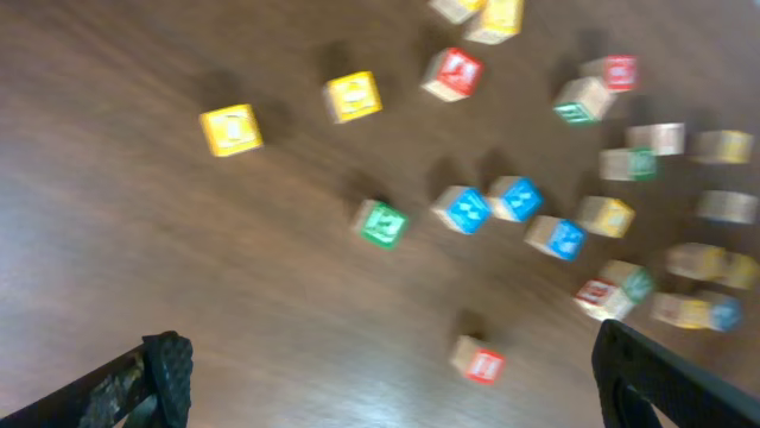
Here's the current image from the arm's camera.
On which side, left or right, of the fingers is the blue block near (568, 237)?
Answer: right
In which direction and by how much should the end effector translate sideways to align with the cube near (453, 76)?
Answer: I'd say 5.9 cm to the right.
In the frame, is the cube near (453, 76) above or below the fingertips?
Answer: The cube near (453, 76) appears above the fingertips in the frame.
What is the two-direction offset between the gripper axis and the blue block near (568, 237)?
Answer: Move 17.6 cm to the right and 10.5 cm down.
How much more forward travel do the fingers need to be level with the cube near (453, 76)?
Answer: 25.7 cm or so.
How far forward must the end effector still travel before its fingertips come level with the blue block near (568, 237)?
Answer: Estimated 24.3 cm.
